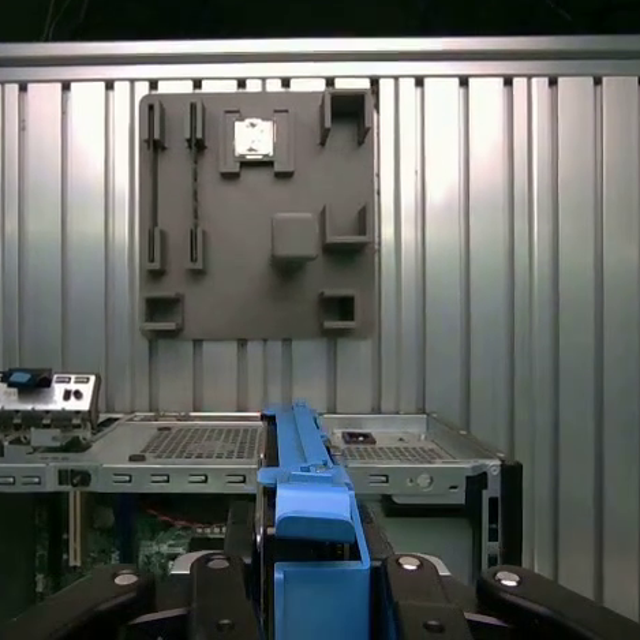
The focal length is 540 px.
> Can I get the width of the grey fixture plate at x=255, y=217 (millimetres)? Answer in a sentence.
In reality, the grey fixture plate at x=255, y=217 is 202 mm wide.
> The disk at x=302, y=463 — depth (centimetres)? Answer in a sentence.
From the lens, the disk at x=302, y=463 is about 15.7 cm away.
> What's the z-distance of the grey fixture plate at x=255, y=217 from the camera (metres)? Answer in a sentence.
Measured from the camera, the grey fixture plate at x=255, y=217 is 0.474 m away.
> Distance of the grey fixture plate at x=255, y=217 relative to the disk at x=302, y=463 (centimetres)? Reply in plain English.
Straight-line distance, the disk at x=302, y=463 to the grey fixture plate at x=255, y=217: 34.4 cm.
